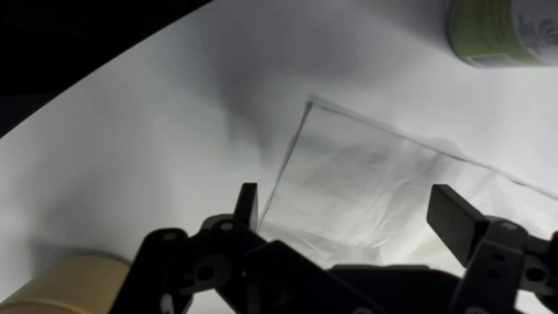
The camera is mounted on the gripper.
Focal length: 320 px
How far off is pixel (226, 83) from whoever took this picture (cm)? It's roughly 18.5 centimeters from the lens.
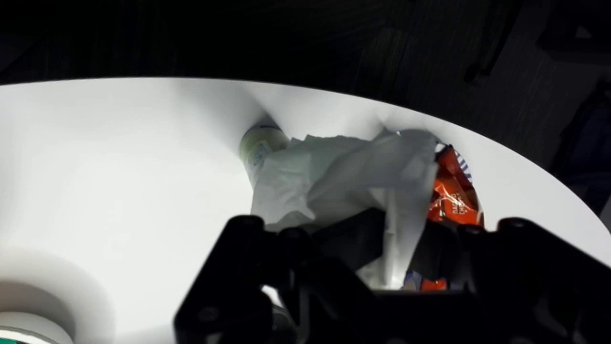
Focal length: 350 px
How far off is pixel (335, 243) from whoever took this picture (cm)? It's roughly 12.8 centimeters from the lens.
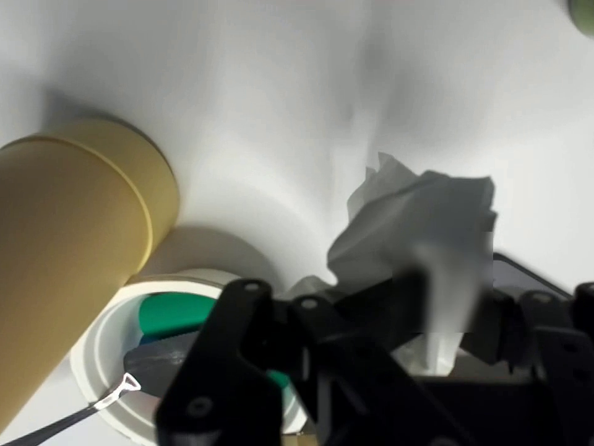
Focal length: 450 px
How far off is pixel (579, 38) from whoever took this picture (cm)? It's roughly 23.4 centimeters from the lens.
